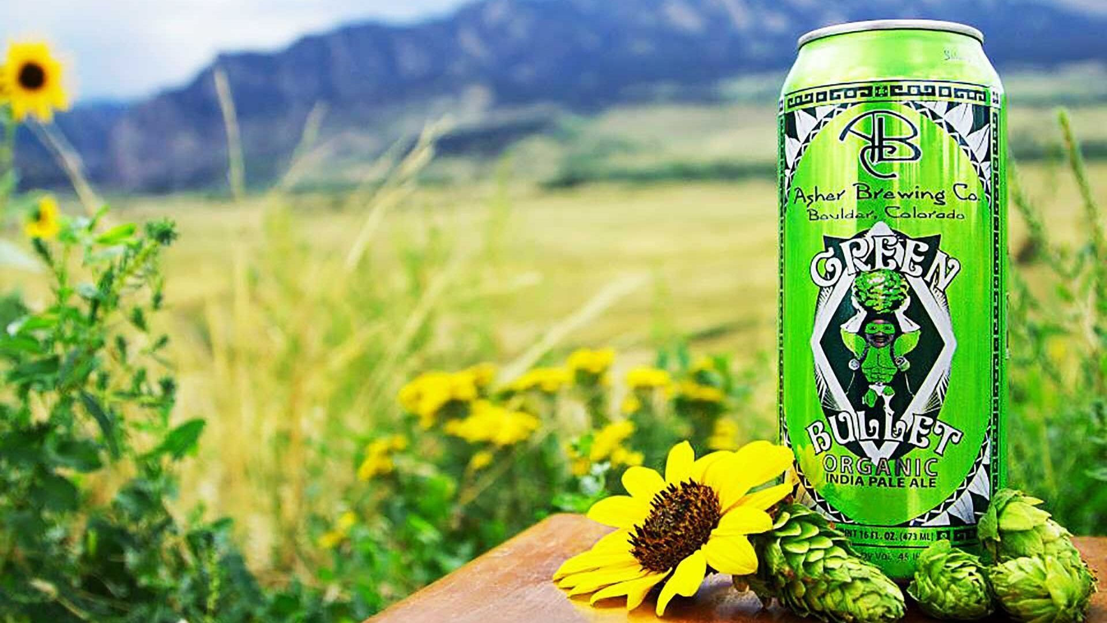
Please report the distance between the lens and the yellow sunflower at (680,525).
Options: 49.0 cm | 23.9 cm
49.0 cm
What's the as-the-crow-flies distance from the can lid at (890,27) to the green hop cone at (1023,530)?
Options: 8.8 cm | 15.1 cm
15.1 cm
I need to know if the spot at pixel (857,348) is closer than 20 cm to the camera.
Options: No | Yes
No
